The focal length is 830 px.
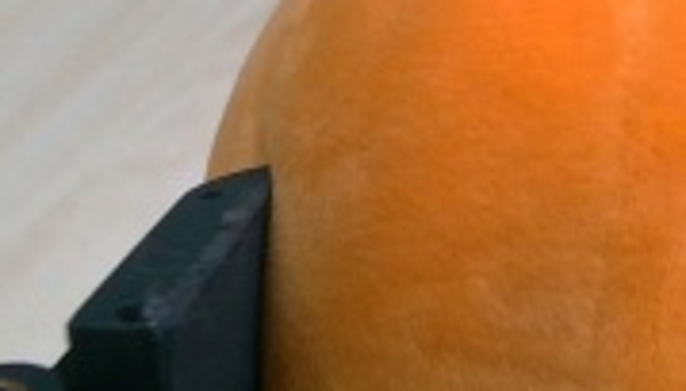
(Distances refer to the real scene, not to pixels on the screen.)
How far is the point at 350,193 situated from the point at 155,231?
1.9 cm

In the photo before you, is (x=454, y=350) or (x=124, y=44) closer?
(x=454, y=350)

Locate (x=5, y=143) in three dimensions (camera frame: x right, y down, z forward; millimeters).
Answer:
(-84, -13, 227)

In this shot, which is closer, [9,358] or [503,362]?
[503,362]

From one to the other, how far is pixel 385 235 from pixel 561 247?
0.053 ft

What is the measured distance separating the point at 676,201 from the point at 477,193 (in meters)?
0.02

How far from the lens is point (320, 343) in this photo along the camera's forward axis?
0.08 meters

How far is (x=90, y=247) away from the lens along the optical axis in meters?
0.21

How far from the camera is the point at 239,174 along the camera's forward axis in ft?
0.30

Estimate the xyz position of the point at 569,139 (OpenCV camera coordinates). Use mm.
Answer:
(20, -5, 72)

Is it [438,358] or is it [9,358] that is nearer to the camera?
[438,358]

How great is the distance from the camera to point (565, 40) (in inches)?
2.90

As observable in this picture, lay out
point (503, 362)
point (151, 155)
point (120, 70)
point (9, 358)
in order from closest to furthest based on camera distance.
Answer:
point (503, 362), point (9, 358), point (151, 155), point (120, 70)

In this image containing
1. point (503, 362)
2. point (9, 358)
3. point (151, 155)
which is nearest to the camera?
point (503, 362)

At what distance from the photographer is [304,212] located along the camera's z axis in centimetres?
8.4

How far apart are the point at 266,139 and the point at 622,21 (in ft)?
0.13

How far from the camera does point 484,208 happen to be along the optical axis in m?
0.07

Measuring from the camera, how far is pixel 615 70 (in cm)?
7.2

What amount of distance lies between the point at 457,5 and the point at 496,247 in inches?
0.91

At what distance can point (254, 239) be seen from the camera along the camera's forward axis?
85 mm

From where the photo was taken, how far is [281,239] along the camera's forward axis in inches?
3.39

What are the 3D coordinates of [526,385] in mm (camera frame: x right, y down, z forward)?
(16, 16, 71)
